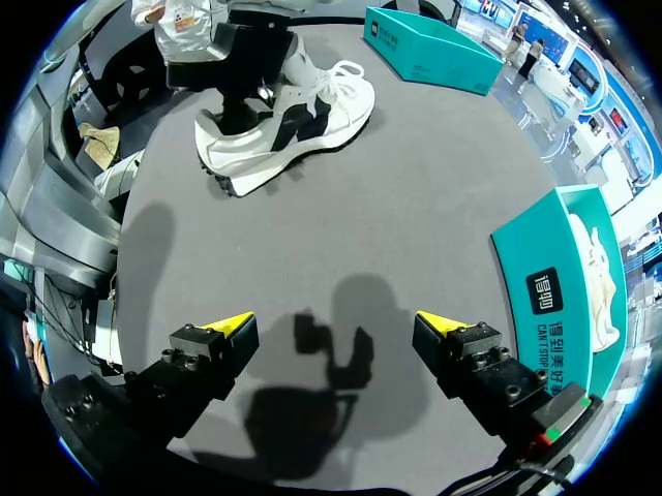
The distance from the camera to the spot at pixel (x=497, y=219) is 11 inches.
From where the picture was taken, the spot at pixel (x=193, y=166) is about 12 inches away.
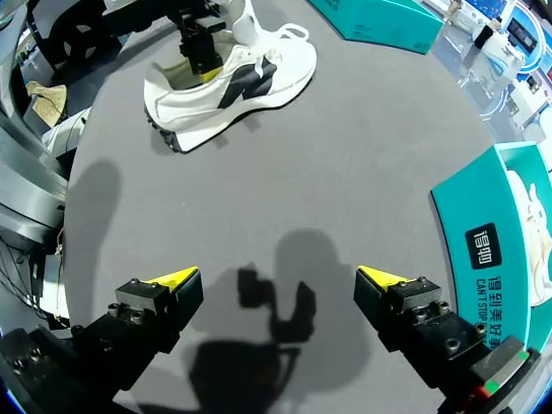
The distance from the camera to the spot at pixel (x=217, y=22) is 5 inches.
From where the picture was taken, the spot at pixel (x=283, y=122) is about 12 inches away.
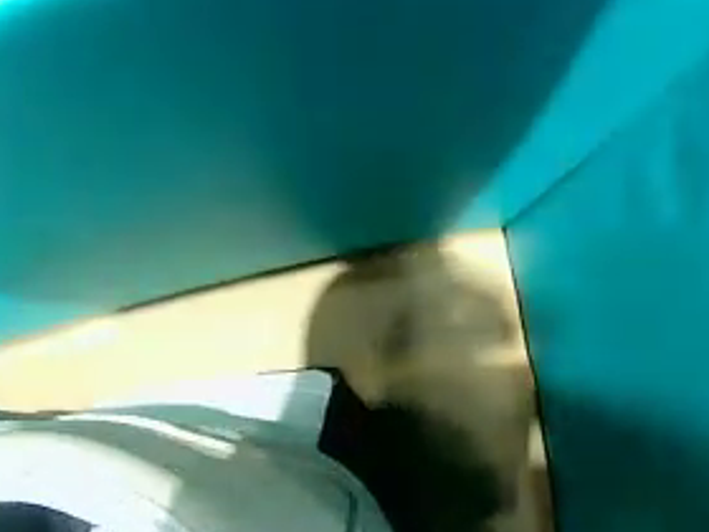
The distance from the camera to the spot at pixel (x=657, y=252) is 3 inches.
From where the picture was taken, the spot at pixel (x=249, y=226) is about 4 inches away.
